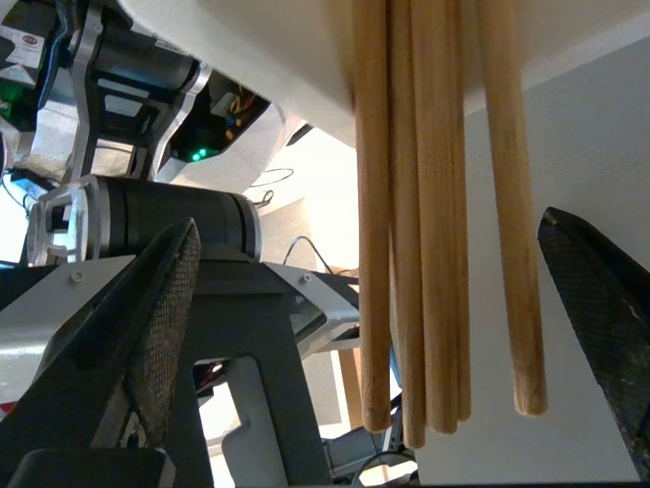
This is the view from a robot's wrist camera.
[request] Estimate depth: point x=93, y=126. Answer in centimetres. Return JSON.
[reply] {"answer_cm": 63.4}
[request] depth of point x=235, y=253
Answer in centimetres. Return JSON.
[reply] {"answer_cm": 45.0}
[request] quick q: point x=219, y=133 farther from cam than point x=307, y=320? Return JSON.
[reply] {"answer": true}
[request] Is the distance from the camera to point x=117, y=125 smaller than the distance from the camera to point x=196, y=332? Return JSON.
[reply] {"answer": false}
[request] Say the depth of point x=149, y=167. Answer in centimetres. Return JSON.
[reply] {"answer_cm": 70.4}
